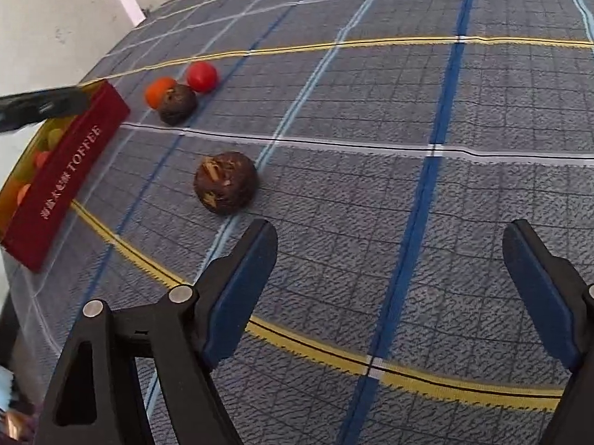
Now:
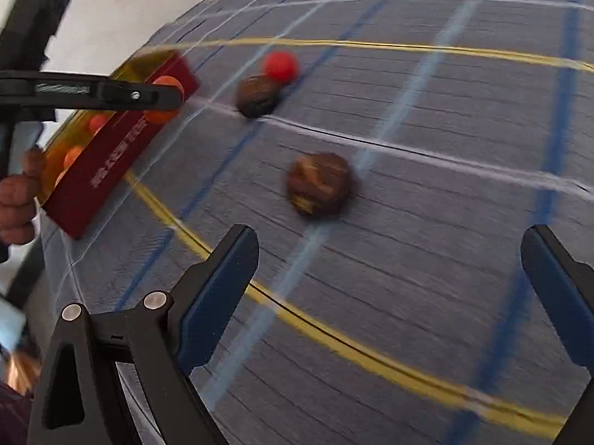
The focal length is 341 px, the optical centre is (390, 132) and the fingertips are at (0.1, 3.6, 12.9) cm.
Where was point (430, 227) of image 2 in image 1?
[324, 208]
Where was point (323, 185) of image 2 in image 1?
[224, 181]
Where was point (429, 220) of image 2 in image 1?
[323, 201]
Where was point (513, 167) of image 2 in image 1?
[401, 142]
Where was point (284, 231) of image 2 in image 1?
[200, 229]
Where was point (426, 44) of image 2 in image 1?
[328, 42]
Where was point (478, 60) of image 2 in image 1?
[374, 49]
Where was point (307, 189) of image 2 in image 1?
[213, 187]
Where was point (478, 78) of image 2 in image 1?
[373, 65]
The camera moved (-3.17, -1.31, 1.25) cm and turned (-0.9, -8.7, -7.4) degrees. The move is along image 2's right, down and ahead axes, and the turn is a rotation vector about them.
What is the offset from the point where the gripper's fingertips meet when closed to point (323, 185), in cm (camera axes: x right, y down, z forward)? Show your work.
Same point in image 1: (224, 181)
Lens distortion: too large to triangulate
Estimated depth ~ 16.6 cm
Right of the camera = (x - centre x) * depth / focal length = (323 - 390) * 16.6 / 341 = -3.3 cm
Down from the camera = (y - centre y) * depth / focal length = (185 - 132) * 16.6 / 341 = 2.6 cm
Offset = (right, down, depth) - fingertips = (-3.3, 2.6, 16.6) - (0.1, 3.6, 12.9) = (-3.4, -1.0, 3.7) cm
Between the fingers? no
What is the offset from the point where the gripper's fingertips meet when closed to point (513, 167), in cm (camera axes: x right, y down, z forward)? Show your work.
Same point in image 1: (401, 142)
Lens distortion: too large to triangulate
Estimated depth ~ 17.0 cm
Right of the camera ~ 6.4 cm
Down from the camera ~ 1.8 cm
Offset = (right, down, depth) - fingertips = (6.4, 1.8, 17.0) - (0.1, 3.6, 12.9) = (6.3, -1.8, 4.1) cm
Between the fingers? no
